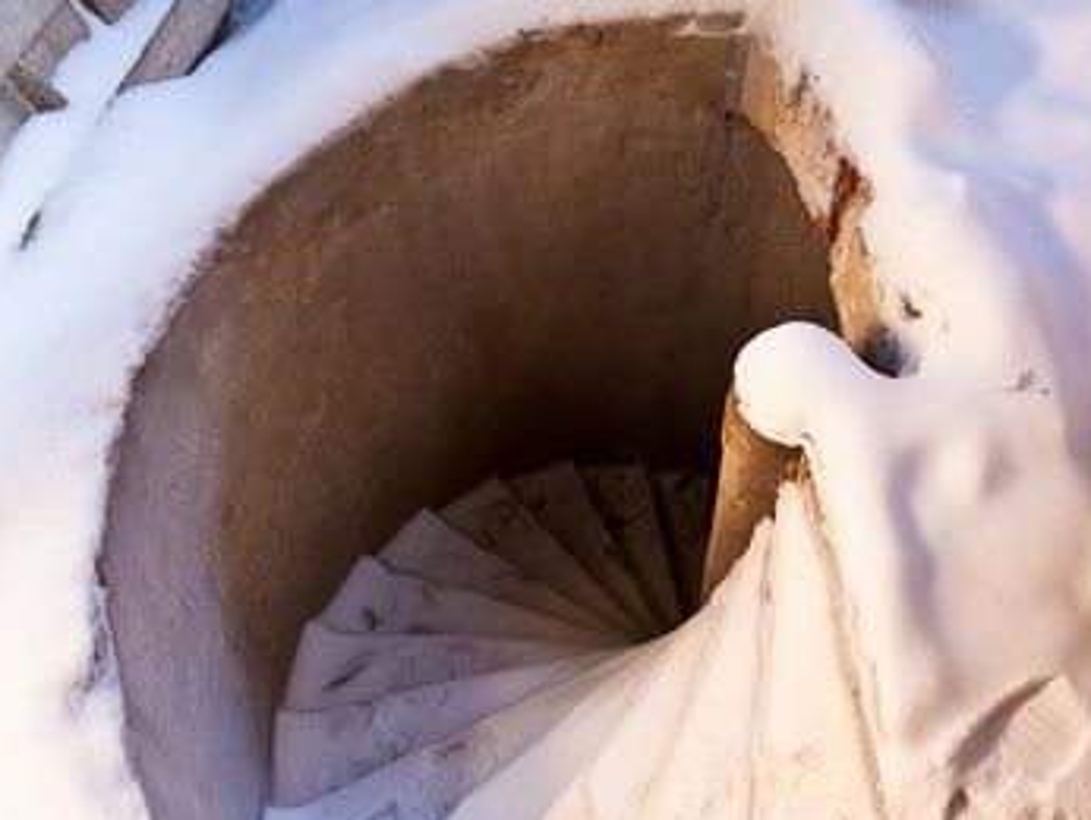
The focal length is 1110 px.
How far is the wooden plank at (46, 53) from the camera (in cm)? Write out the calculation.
Opposite edges: (83, 17), (28, 99)
Actual span ≈ 22.7 cm
Apparent span = √((83 - 28)² + (99 - 17)²) = 99 px
Distance from the camera = focal length · actual span / apparent span = 1110 · 22.7 / 99 = 254.5 cm
